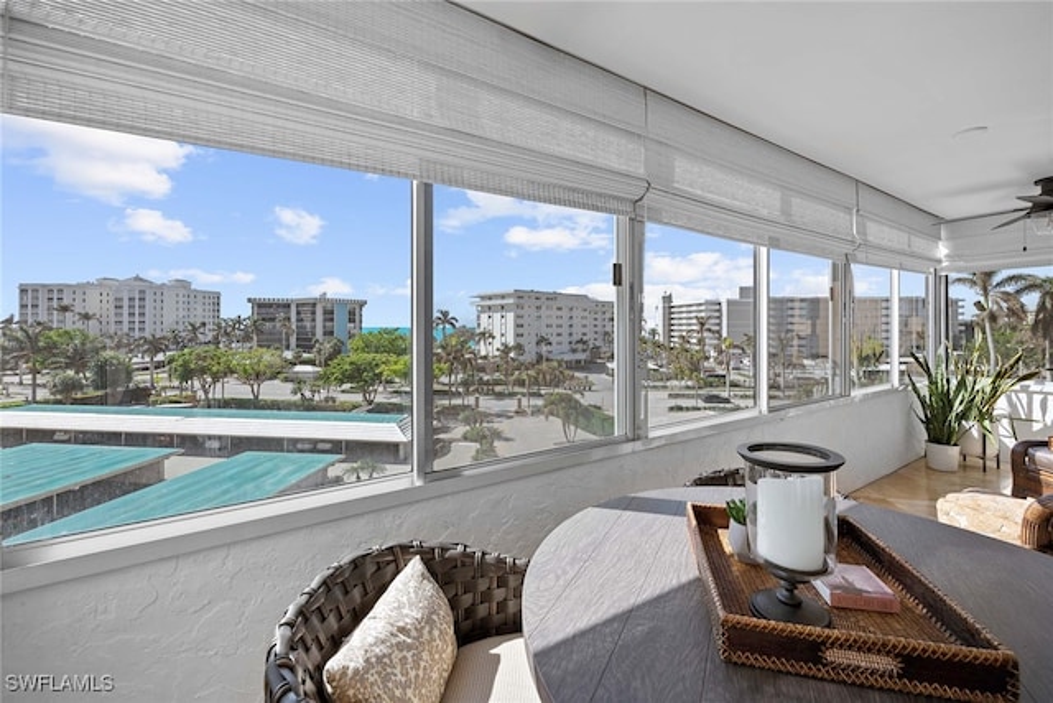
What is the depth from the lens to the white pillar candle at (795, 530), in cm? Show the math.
Edges: (792, 476), (792, 571)
Physical size across the line of sight ≈ 16.0 cm
Size in the image = 571 − 476 = 95 px
Focal length ≈ 500 px
Depth = focal length × physical size / size in the image = 500 × 16.0 / 95 = 84.2 cm
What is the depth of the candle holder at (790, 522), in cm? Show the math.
Edges: (793, 442), (778, 622)
Physical size across the line of sight ≈ 30.9 cm
Size in the image = √((793 − 778)² + (622 − 442)²) = 181 px
Depth = focal length × physical size / size in the image = 500 × 30.9 / 181 = 85.4 cm
